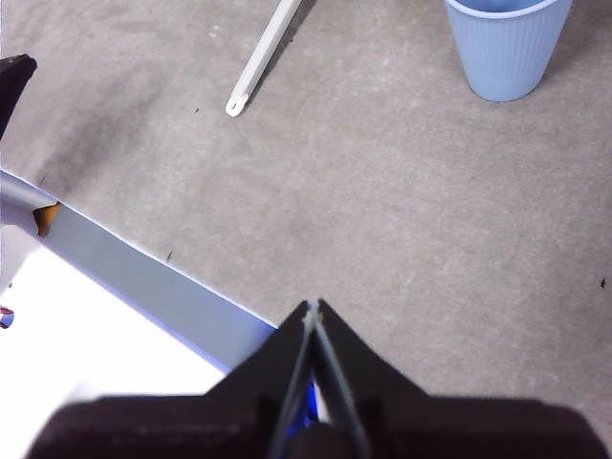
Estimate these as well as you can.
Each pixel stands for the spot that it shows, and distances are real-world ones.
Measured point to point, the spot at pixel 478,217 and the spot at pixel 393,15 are 21.4 cm apart.
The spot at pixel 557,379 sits 27.4 cm from the camera.
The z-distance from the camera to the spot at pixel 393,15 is 40.5 cm.
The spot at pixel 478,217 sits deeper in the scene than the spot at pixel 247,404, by 26.5 cm.
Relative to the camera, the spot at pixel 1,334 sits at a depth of 44.6 cm.
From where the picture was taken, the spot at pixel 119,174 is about 46.4 cm away.
